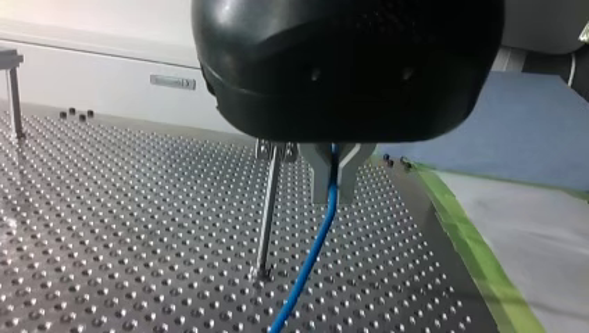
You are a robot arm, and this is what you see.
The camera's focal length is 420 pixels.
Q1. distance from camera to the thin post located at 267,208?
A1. Looks like 13.1 in.

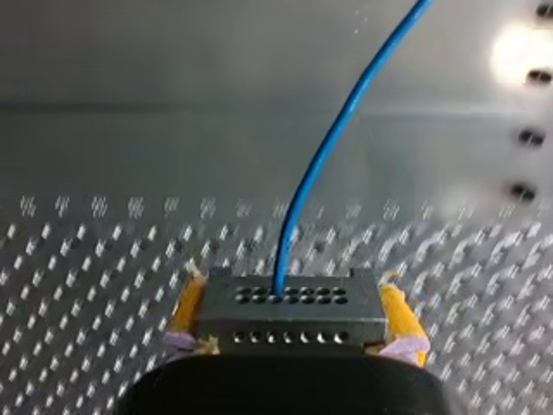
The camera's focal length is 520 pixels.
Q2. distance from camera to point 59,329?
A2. Looks like 12.5 in.

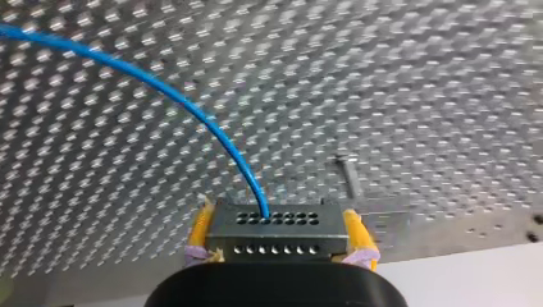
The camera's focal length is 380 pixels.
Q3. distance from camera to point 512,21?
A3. Looks like 11.2 in.

